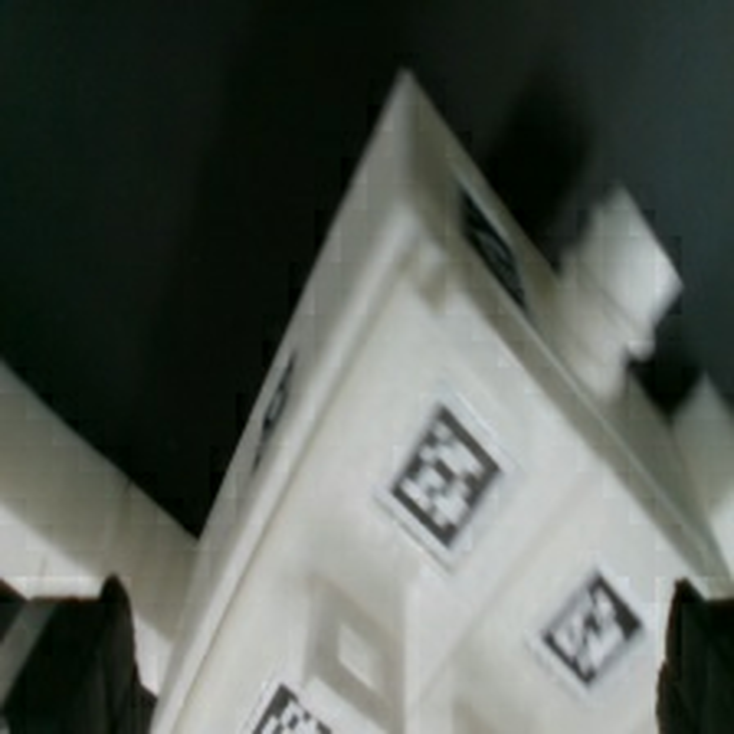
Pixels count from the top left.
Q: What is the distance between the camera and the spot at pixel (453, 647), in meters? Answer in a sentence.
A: The range from the camera to the spot at pixel (453, 647) is 0.143 meters.
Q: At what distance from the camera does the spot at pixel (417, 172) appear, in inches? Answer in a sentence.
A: The z-distance from the camera to the spot at pixel (417, 172) is 4.6 inches.
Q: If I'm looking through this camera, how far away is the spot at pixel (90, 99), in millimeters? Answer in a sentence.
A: Along the camera's viewing axis, the spot at pixel (90, 99) is 160 millimeters out.
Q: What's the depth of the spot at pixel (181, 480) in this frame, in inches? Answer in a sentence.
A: Relative to the camera, the spot at pixel (181, 480) sits at a depth of 8.0 inches.
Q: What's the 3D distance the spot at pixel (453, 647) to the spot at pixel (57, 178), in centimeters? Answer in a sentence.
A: The actual distance between the spot at pixel (453, 647) and the spot at pixel (57, 178) is close to 14.9 centimeters.
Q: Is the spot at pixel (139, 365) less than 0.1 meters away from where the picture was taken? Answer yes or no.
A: no
